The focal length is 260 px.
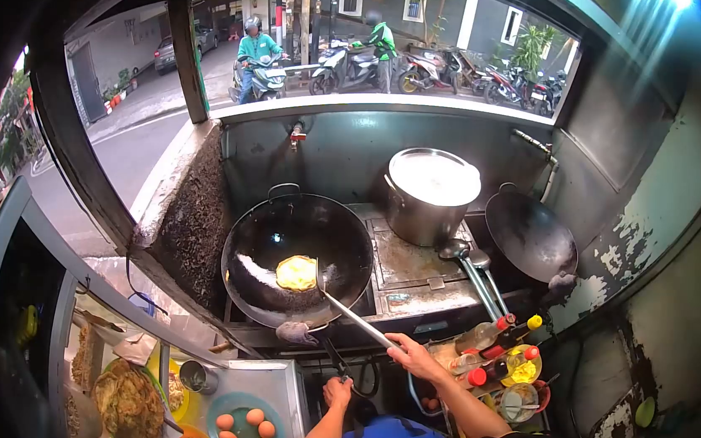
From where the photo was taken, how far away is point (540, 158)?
1.044 meters

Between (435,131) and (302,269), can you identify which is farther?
(435,131)

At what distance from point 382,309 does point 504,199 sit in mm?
737

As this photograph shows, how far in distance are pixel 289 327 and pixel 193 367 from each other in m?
0.380

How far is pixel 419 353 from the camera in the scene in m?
0.465

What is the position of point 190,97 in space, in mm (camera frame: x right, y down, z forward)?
(-561, -419, 690)

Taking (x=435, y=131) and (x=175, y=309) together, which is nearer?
(x=435, y=131)

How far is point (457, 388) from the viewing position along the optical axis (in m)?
0.380

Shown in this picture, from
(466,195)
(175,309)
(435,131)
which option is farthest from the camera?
(175,309)

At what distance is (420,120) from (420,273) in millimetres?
586

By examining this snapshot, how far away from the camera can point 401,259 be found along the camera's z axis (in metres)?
0.870

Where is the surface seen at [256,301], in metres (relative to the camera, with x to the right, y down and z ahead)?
(-0.291, 0.247, 0.723)

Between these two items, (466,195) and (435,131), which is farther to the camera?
(435,131)

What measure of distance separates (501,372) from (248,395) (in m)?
0.692

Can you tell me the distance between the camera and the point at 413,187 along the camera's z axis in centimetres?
80.5

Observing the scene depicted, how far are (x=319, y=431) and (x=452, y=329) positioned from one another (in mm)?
625

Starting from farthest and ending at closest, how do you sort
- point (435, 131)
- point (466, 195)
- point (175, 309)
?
point (175, 309)
point (435, 131)
point (466, 195)

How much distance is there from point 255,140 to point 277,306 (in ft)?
1.927

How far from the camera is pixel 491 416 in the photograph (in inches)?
12.02

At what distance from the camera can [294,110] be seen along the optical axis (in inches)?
34.73

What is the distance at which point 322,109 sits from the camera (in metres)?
0.888

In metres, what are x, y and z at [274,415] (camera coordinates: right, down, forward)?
(-0.211, 0.508, 0.505)

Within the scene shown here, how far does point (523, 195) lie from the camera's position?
0.979 meters
